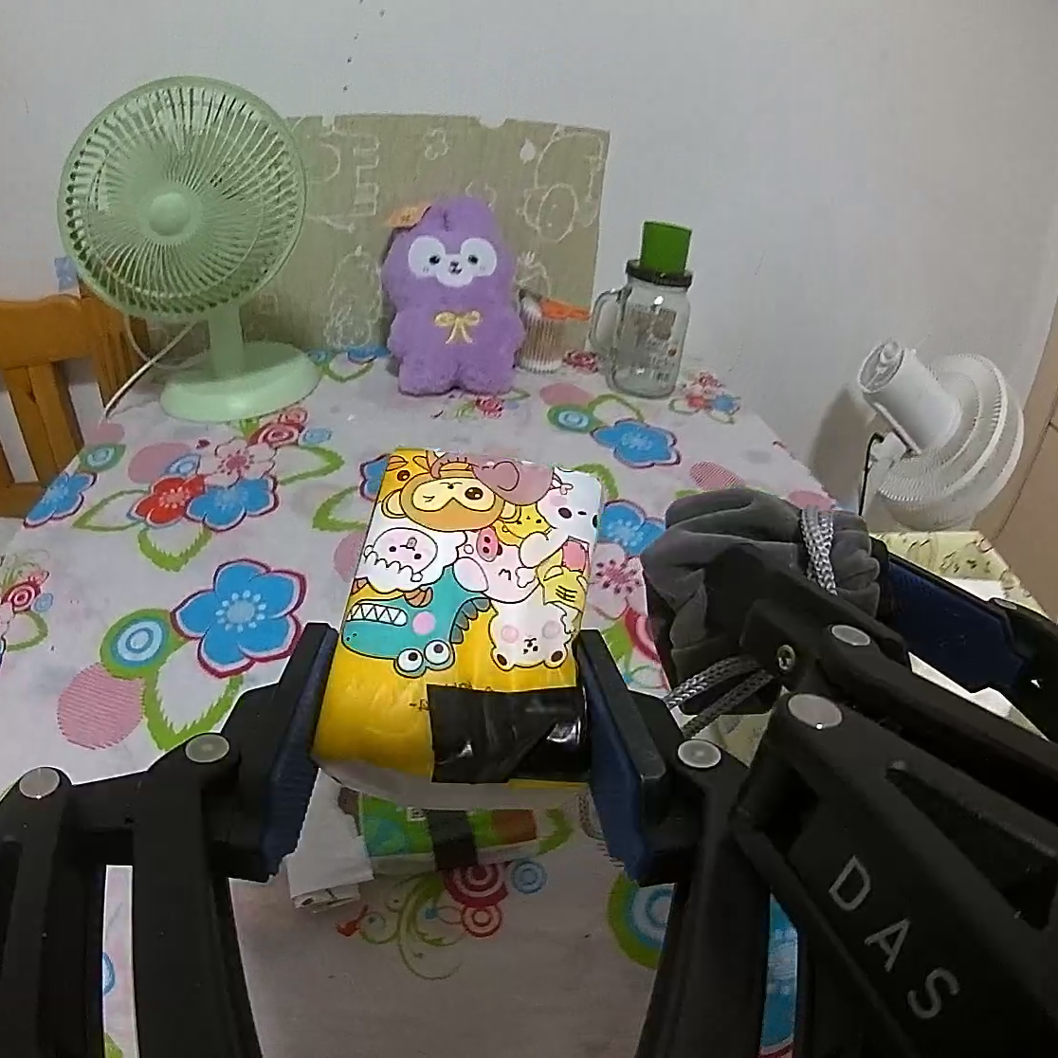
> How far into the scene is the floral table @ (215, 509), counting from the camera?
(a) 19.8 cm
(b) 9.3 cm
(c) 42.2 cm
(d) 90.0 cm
(c) 42.2 cm
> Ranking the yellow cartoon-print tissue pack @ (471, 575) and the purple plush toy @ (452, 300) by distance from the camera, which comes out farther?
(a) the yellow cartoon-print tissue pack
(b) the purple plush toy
(b) the purple plush toy
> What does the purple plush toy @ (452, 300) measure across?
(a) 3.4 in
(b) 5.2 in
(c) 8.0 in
(b) 5.2 in
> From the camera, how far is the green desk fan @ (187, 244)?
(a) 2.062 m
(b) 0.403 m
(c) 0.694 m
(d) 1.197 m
(b) 0.403 m
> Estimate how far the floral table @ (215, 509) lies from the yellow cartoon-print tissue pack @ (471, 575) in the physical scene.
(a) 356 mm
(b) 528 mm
(a) 356 mm
